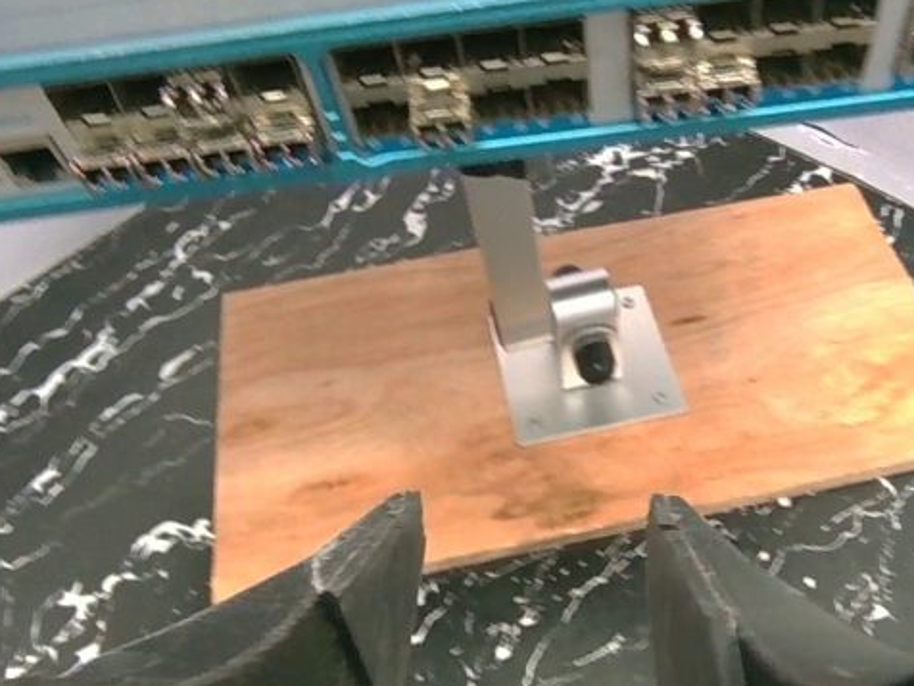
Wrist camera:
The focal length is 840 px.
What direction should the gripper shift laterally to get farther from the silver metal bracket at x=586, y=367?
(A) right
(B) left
B
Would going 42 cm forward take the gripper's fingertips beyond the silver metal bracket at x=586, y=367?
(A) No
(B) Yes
B
